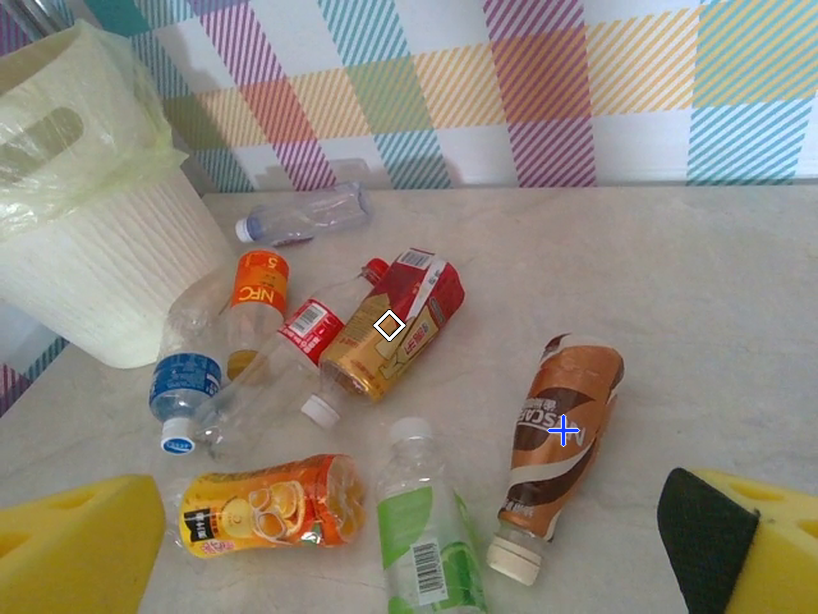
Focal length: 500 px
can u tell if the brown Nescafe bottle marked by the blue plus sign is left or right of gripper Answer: right
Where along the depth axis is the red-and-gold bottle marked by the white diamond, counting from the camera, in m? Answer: around 0.428m
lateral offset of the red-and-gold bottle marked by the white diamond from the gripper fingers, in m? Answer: left: 0.015m
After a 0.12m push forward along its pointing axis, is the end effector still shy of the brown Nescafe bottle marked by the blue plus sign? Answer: yep
